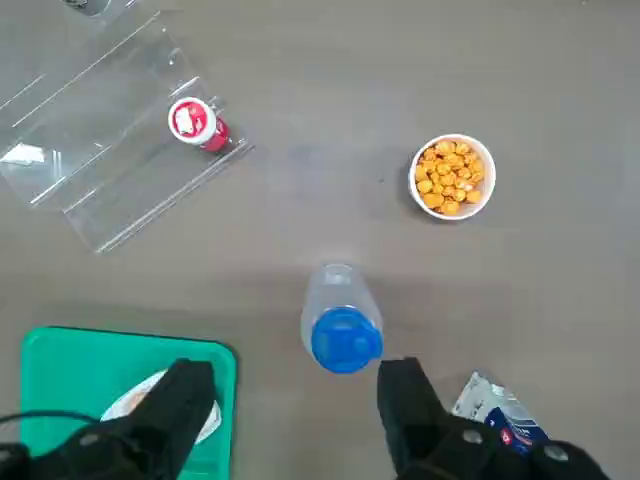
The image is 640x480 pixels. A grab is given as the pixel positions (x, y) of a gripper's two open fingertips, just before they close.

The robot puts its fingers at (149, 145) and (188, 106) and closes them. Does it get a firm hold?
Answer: No

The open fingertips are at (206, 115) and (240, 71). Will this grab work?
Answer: No

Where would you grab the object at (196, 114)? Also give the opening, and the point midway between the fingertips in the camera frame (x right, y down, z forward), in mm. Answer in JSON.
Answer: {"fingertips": [[185, 150], [213, 100]], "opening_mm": 75, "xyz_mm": [-162, -156, 505]}

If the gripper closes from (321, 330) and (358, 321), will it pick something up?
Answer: No

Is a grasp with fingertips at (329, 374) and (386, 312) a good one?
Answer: Yes

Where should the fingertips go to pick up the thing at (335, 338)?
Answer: [[297, 334], [385, 324]]

